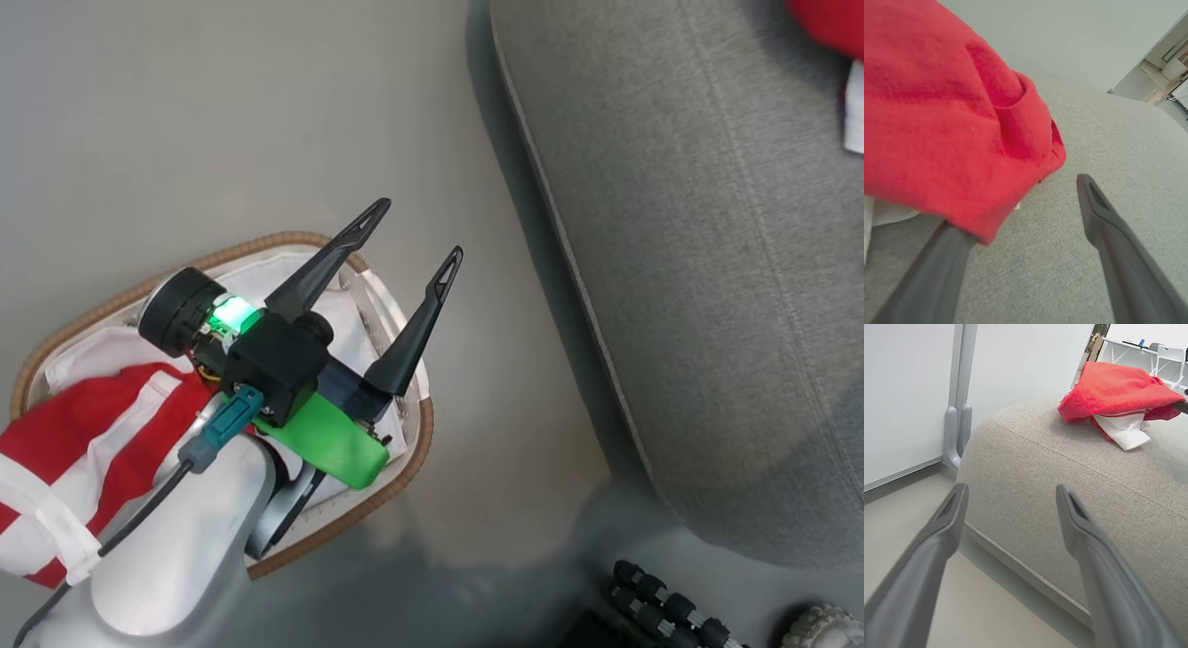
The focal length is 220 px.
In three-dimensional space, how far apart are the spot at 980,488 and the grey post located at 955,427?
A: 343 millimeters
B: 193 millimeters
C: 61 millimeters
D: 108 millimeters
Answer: A
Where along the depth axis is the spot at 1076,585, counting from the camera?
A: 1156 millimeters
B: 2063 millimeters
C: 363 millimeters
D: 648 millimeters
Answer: C
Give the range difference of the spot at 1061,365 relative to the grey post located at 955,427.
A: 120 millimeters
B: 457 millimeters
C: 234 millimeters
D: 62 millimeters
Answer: B
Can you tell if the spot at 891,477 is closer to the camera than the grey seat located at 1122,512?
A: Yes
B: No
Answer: B
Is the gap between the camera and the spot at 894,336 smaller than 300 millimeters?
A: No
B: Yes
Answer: A
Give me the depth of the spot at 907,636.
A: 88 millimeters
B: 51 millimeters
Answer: B
